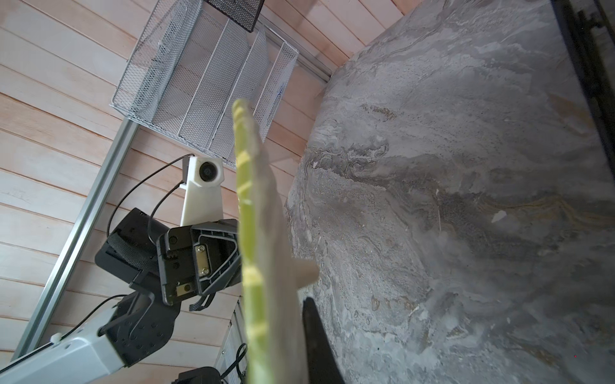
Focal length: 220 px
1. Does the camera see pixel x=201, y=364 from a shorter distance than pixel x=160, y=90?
No.
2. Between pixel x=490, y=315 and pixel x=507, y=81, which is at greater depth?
Pixel x=507, y=81.
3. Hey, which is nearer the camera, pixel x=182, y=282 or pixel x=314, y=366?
Pixel x=314, y=366.
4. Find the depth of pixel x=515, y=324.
16 centimeters.
